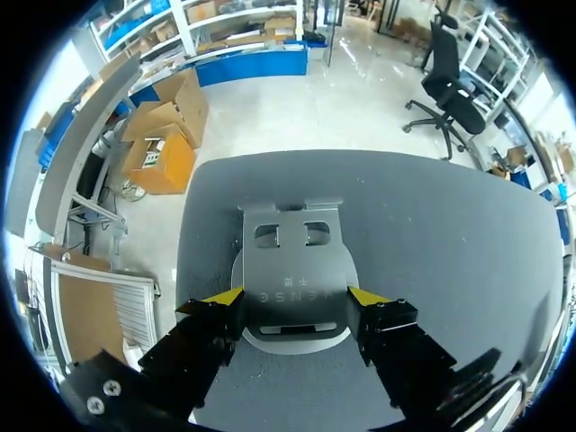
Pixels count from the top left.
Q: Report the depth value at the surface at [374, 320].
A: 0.067 meters
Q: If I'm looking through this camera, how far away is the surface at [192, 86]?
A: 0.869 meters
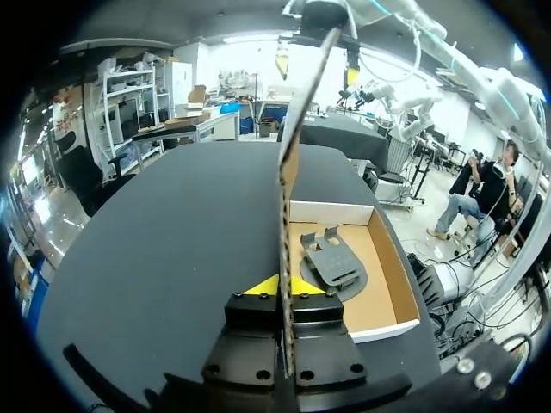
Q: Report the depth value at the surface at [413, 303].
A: 0.137 meters
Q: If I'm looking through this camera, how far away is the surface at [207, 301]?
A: 0.183 meters
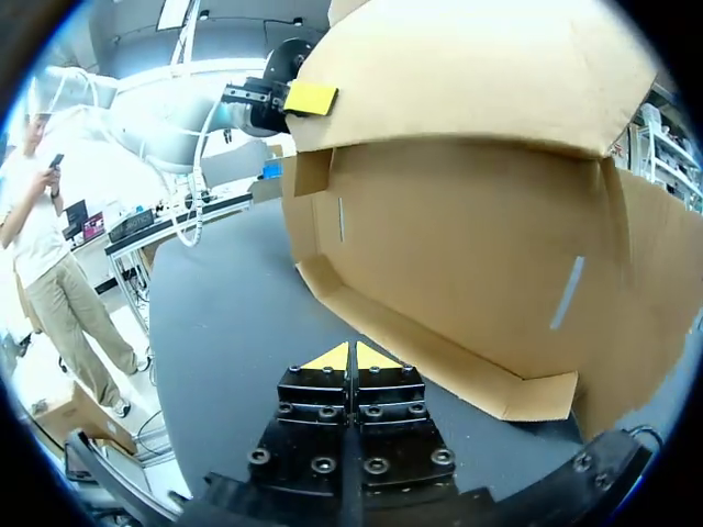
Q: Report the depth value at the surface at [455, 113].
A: 0.067 meters
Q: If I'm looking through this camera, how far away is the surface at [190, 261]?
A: 0.330 meters
